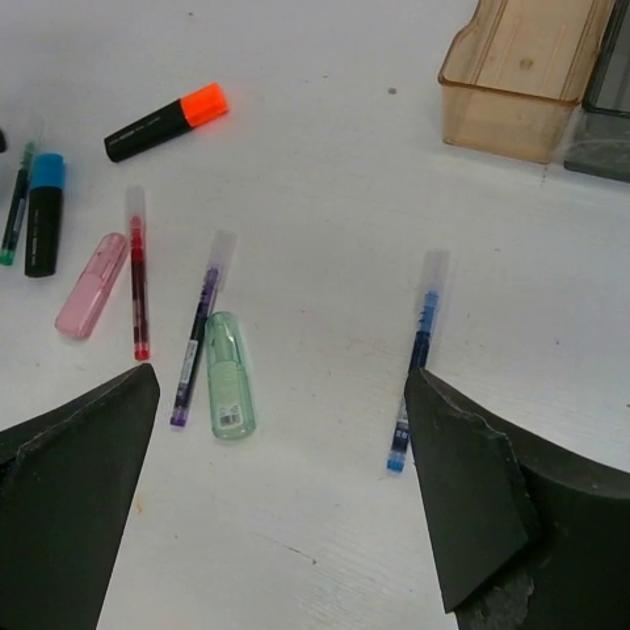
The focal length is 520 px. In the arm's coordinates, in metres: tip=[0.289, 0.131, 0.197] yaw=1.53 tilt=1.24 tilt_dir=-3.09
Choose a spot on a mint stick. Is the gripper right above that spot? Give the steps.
Mint stick: pixel (229, 374)
Going straight down, the gripper lands at: (363, 446)
Offset right in the image ≈ -0.084 m
Offset up in the image ≈ 0.046 m
Image right, in the arm's axes = (cos(yaw), sin(yaw)) = (cos(1.53), sin(1.53)) = (0.041, 0.999)
Image up, in the arm's axes = (-sin(yaw), cos(yaw)) = (-0.999, 0.041)
Move = offset right × image right + offset up × image up = -0.084 × (0.041, 0.999) + 0.046 × (-0.999, 0.041) = (-0.049, -0.082) m
Goal = tip + move = (0.289, 0.131) + (-0.049, -0.082) = (0.240, 0.049) m
Length of the move = √((-0.049)² + (-0.082)²) = 0.096 m
Lined up (within 0.02 m)? 0.096 ≥ 0.02, so no
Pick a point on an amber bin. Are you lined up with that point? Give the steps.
Amber bin: pixel (519, 79)
Going straight down, the gripper lands at: (363, 446)
Offset right in the image ≈ 0.120 m
Offset up in the image ≈ 0.249 m
Image right, in the arm's axes = (cos(yaw), sin(yaw)) = (cos(1.53), sin(1.53)) = (0.041, 0.999)
Image up, in the arm's axes = (-sin(yaw), cos(yaw)) = (-0.999, 0.041)
Move = offset right × image right + offset up × image up = 0.120 × (0.041, 0.999) + 0.249 × (-0.999, 0.041) = (-0.244, 0.130) m
Goal = tip + move = (0.289, 0.131) + (-0.244, 0.130) = (0.045, 0.261) m
Length of the move = √((-0.244)² + 0.130²) = 0.276 m
Lined up (within 0.02 m)? 0.276 ≥ 0.02, so no
